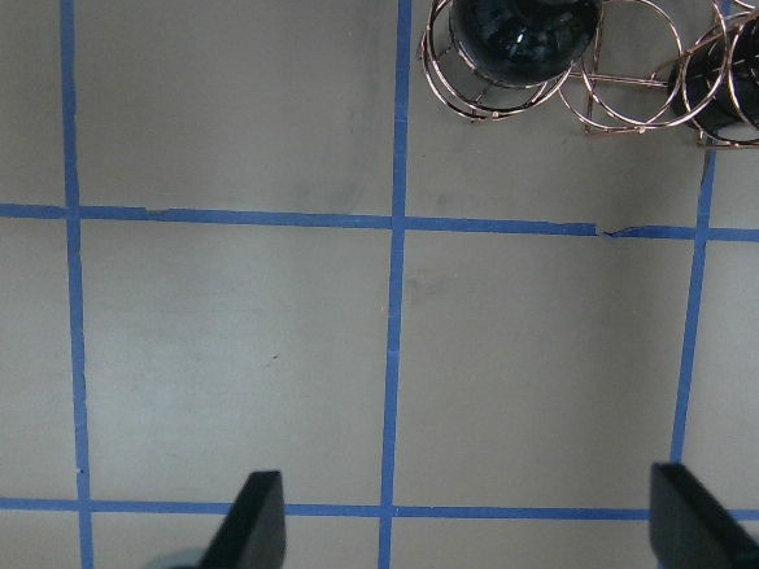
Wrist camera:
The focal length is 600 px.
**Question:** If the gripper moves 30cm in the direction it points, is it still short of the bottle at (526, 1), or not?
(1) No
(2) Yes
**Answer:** (1) No

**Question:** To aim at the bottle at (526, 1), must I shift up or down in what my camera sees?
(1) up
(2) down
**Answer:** (1) up

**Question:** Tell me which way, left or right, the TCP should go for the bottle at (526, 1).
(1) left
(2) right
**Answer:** (2) right

